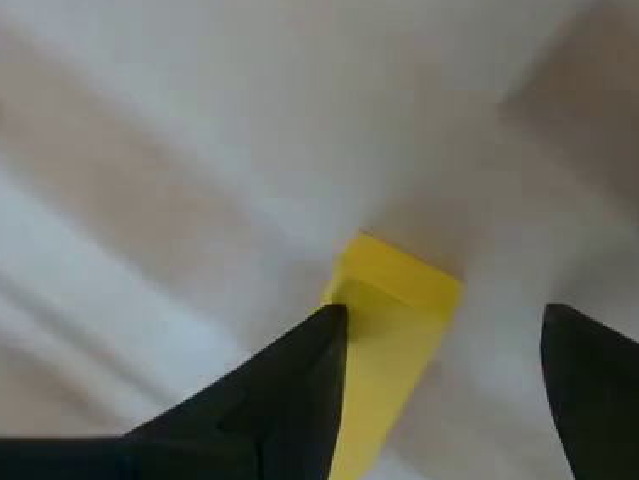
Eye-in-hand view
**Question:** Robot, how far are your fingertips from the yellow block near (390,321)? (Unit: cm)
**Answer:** 1.2 centimetres

